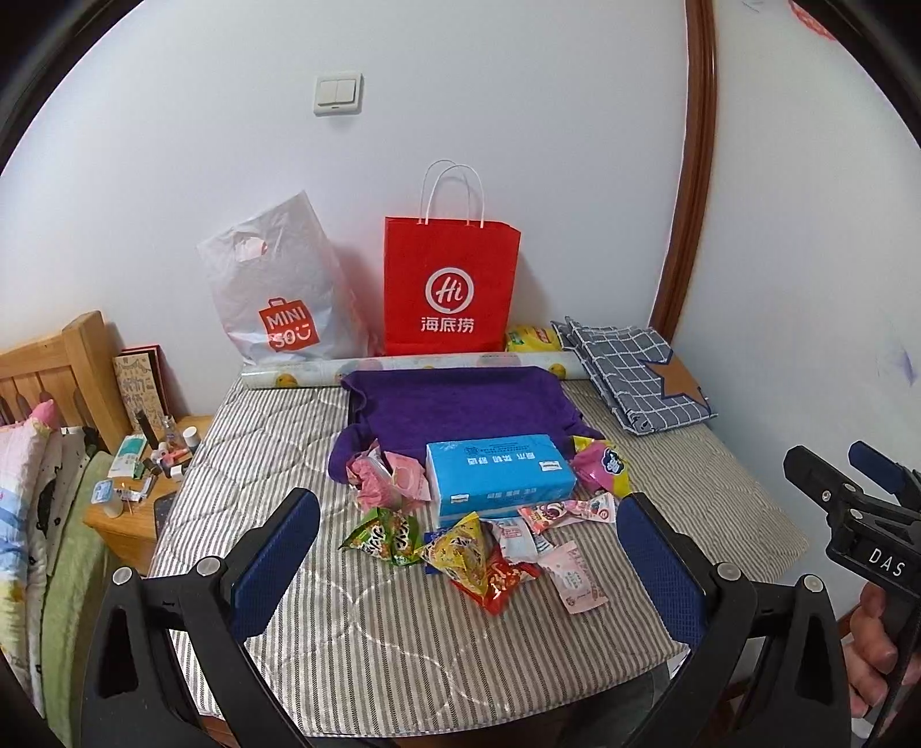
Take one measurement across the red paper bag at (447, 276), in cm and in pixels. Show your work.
Physical span ≈ 22.6 cm
Endpoints: (384, 276), (514, 276)
Span in the image = 514 - 384 = 130 px
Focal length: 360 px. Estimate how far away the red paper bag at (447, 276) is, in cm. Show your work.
Depth = focal length · physical span / span in the image = 360 · 22.6 / 130 = 62.6 cm
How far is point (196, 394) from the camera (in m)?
0.698
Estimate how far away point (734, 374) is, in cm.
63.0
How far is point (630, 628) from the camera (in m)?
0.268
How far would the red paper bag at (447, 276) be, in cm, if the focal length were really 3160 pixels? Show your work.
Depth = focal length · physical span / span in the image = 3160 · 22.6 / 130 = 549.4 cm
